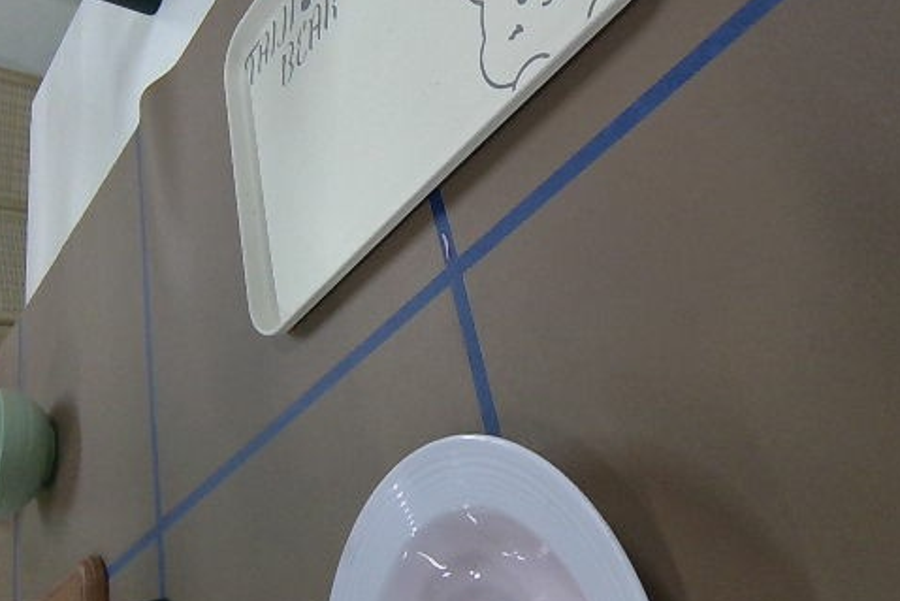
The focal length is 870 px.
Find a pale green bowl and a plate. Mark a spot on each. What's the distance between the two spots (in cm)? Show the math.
Pale green bowl: pixel (12, 449), depth ≈ 85.3 cm
Plate: pixel (477, 524), depth ≈ 36.7 cm
Difference in the image plane ≈ 50.6 cm
Depth difference = 85.3 - 36.7 = 48.6 cm
Total distance = sqrt(difference in the image plane^2 + depth difference^2) = sqrt(50.6^2 + 48.6^2) = 70.2 cm
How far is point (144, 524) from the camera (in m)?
0.70
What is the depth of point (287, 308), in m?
0.57
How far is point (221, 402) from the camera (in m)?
0.63
